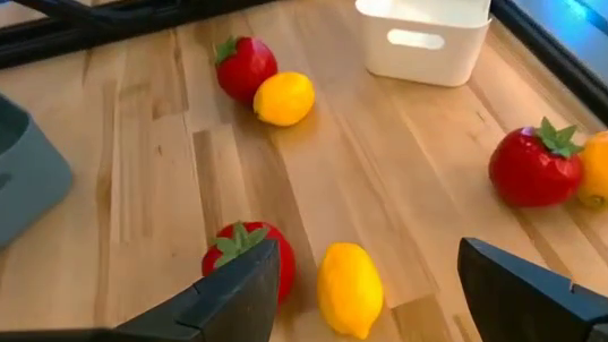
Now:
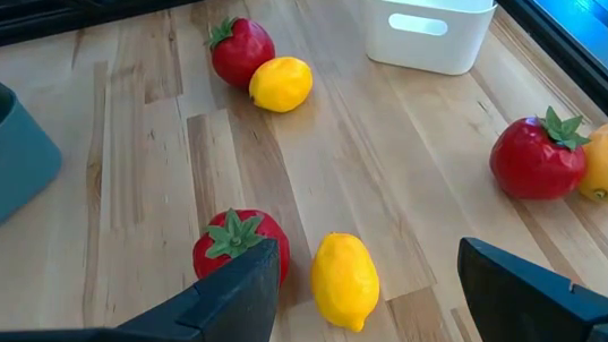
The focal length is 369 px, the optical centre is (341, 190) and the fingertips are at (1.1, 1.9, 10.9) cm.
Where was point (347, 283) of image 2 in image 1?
[350, 291]
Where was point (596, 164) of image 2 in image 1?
[591, 172]
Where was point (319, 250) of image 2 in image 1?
[324, 260]
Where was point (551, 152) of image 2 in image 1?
[547, 160]
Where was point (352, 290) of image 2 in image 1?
[356, 297]
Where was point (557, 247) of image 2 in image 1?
[557, 253]
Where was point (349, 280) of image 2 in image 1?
[353, 288]
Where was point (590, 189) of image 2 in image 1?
[587, 196]
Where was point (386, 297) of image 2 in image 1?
[390, 305]
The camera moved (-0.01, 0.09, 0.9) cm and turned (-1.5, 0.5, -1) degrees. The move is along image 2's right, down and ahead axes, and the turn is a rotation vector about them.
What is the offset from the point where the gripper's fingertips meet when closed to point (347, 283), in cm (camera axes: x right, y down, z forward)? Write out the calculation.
Match in image 1: (350, 291)
Lens distortion: small
Without the rotation = (350, 291) rotated by (1.5, -0.5, 1) degrees = (345, 281)
Parallax in x = 345 − 347 = -2 px, too small to triangulate
Depth by eye ≈ 24.4 cm
Right of the camera = (x − centre x) × depth ÷ focal length = (347 − 341) × 24.4 ÷ 369 = 0.4 cm
Down from the camera = (y − centre y) × depth ÷ focal length = (283 − 190) × 24.4 ÷ 369 = 6.1 cm
Offset = (right, down, depth) − fingertips = (0.4, 6.1, 24.4) − (1.1, 1.9, 10.9) = (-0.7, 4.2, 13.5) cm
Would closing now pinch that exact spot? no
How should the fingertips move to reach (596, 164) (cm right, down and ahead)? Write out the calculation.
Match in image 1: (591, 172)
Lens distortion: small
Without the rotation = (591, 172) rotated by (1.5, -0.5, 1) degrees = (587, 167)
Parallax in x = 587 − 596 = -9 px, too small to triangulate
Depth by eye ≈ 28.3 cm
Right of the camera = (x − centre x) × depth ÷ focal length = (596 − 341) × 28.3 ÷ 369 = 19.6 cm
Down from the camera = (y − centre y) × depth ÷ focal length = (164 − 190) × 28.3 ÷ 369 = -2.0 cm
Offset = (right, down, depth) − fingertips = (19.6, -2.0, 28.3) − (1.1, 1.9, 10.9) = (18.5, -3.9, 17.4) cm
Would closing now pinch that exact spot? no
